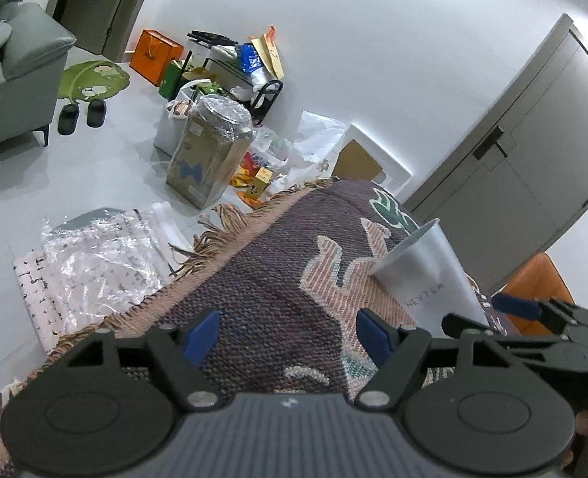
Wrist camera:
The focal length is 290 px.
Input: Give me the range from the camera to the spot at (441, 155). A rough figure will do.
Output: approximately 1404mm
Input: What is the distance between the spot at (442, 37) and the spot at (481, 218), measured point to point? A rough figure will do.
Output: approximately 1030mm
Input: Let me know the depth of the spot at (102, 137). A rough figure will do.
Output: approximately 1193mm
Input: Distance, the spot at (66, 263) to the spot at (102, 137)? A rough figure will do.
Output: approximately 1151mm
